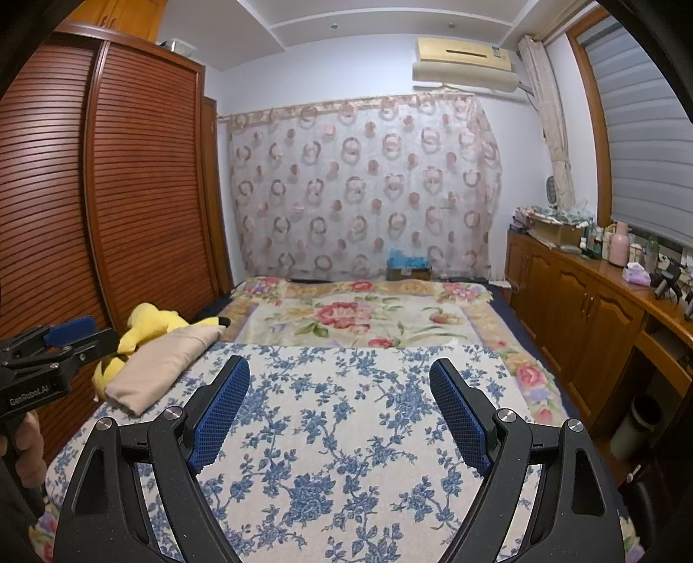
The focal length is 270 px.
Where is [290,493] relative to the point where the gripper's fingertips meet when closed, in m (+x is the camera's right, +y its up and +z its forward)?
(-0.051, -0.177, 0.083)

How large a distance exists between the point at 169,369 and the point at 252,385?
156mm

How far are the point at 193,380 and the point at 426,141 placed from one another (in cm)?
208.4

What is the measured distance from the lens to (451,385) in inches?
3.61

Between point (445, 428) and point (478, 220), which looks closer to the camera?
point (445, 428)

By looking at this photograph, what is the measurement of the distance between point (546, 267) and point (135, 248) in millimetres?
2163

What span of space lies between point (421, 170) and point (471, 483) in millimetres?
2048

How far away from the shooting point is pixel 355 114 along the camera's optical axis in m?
1.775

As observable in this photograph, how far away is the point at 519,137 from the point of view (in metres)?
1.555

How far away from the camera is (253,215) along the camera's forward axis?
219.5 centimetres

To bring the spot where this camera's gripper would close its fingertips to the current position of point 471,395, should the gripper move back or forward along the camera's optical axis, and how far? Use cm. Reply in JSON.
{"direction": "back", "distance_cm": 4.6}

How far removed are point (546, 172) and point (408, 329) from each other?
6.426 feet

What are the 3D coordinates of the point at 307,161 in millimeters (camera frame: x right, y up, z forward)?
(-252, 1014, 1972)

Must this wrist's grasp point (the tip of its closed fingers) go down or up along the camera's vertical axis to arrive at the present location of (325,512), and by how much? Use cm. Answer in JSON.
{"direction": "down", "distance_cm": 18.2}

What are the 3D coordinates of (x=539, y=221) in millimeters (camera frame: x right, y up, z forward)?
(1315, 434, 1357)

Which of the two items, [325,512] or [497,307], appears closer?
[325,512]

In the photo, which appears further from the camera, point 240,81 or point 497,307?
point 240,81

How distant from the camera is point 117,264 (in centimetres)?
74.1

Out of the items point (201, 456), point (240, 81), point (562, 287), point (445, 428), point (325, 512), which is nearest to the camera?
point (201, 456)

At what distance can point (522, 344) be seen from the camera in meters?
0.833

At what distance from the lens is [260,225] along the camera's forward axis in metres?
2.218

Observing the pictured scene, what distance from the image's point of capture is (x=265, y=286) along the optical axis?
1498 mm

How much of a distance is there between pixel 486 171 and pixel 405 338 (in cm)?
160.4

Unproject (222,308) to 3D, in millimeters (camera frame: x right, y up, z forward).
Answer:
(-573, -104, 1224)

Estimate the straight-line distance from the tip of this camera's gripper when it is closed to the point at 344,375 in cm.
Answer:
28.7

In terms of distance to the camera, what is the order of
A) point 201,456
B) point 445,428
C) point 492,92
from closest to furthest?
point 201,456 < point 445,428 < point 492,92

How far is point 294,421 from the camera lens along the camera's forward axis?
313 mm
